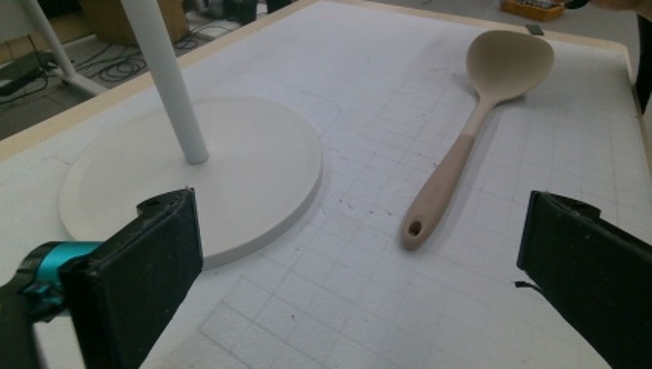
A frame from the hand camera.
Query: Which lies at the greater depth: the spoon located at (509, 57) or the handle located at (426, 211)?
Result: the spoon
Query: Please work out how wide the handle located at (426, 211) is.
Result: approx. 0.8 inches
